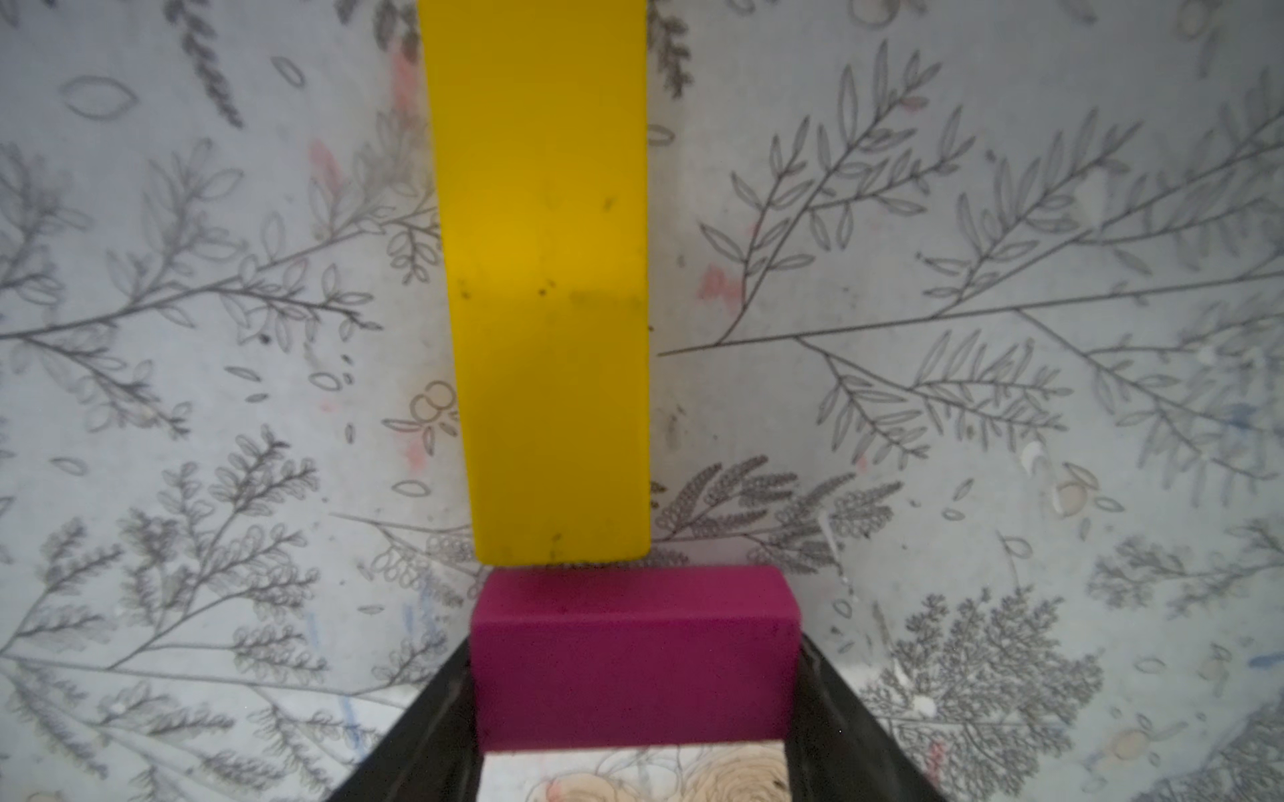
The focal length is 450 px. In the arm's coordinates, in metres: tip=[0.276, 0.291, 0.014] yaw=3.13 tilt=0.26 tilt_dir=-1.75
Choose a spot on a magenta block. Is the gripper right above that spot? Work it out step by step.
Magenta block: at (632, 625)
Going straight down, the gripper lands at: (638, 657)
Offset right in the image ~ -0.001 m
Offset up in the image ~ 0.015 m
Image right, in the arm's axes = (cos(yaw), sin(yaw)) = (cos(3.13), sin(3.13)) = (-1.000, 0.012)
Image up, in the arm's axes = (-sin(yaw), cos(yaw)) = (-0.012, -1.000)
Move = offset right * image right + offset up * image up = -0.001 * (-1.000, 0.012) + 0.015 * (-0.012, -1.000) = (0.001, -0.015) m
New position = tip + move = (0.276, 0.291) + (0.001, -0.015) = (0.277, 0.276) m
Distance to move = sqrt(0.001**2 + (-0.015)**2) = 0.015 m
Lined up (within 0.02 m)? 0.015 < 0.02, so yes
